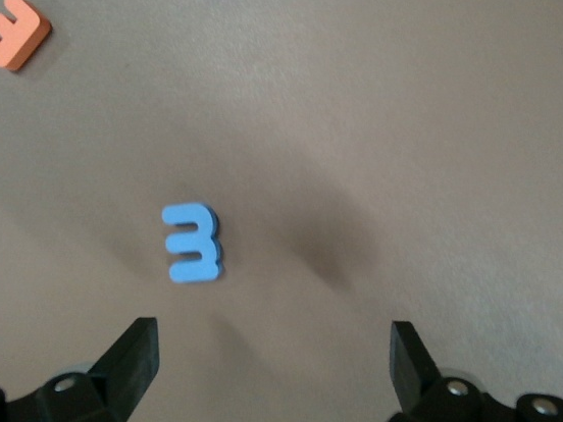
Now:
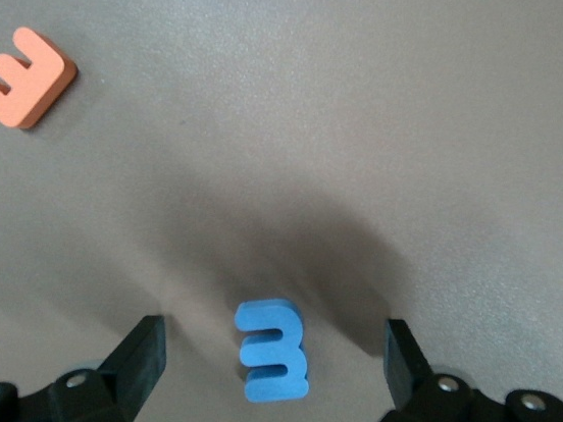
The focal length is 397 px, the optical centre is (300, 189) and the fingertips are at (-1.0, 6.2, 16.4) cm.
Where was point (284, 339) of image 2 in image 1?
[199, 231]
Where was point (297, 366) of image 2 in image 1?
[209, 253]
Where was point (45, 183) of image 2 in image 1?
[26, 112]
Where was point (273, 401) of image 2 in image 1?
[192, 281]
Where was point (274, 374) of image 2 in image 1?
[192, 259]
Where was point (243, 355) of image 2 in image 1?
[168, 243]
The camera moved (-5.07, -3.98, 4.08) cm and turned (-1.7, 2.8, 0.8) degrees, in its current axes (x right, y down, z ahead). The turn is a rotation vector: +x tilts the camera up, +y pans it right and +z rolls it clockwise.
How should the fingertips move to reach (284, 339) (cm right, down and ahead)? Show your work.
Match in image 1: (199, 231)
Lens distortion: small
Without the rotation = (199, 231) rotated by (1.7, -2.8, -0.8) degrees = (179, 221)
Shift in y = 221 − 339 = -118 px
Pixels from centre = 221 − 189 = 32 px
Depth = (focal length × move down − pixels from centre × move ahead) / shift = (397 × (-3.98) − 32 × 4.08) / (-118) = (-1580.06 − 130.56) / (-118) = -1710.62 / (-118) = 14.5 cm
Right of the camera = (x − centre x) × depth / focal length = (284 − 300) × 14.5 / 397 = -0.6 cm
Down from the camera = (y − centre y) × depth / focal length = (339 − 189) × 14.5 / 397 = 5.5 cm
From the fingertips = (right, down, depth) − fingertips = (-0.6, 5.5, 14.5) − (-1.0, 6.2, 16.4) = (0.4, -0.7, -1.9) cm
Between the fingers? yes
